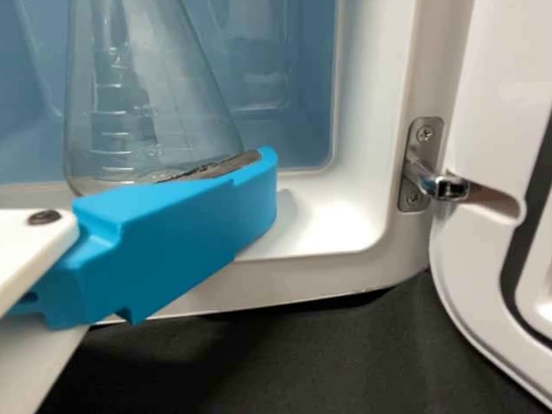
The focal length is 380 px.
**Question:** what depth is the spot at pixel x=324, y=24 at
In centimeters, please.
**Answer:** 20.3 cm

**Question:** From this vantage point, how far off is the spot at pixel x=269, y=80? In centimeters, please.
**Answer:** 29.4 cm

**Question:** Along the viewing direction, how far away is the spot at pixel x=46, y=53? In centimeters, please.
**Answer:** 28.4 cm

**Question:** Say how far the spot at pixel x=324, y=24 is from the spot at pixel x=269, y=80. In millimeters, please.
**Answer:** 96 mm

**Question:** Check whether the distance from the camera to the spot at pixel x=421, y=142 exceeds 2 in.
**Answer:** yes

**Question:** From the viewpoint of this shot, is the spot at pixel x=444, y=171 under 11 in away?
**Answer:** yes

